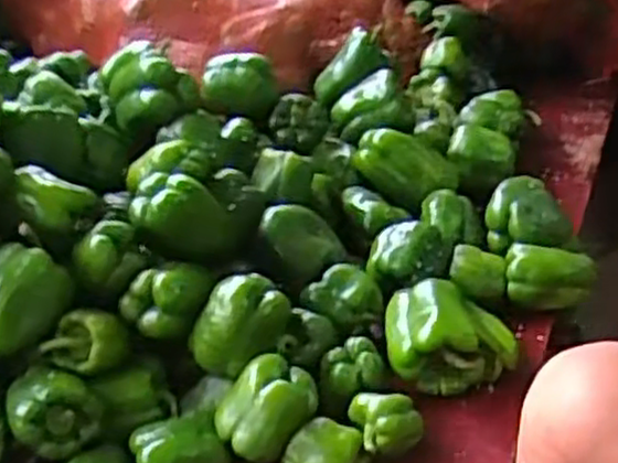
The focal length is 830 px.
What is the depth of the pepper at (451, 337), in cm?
79.1
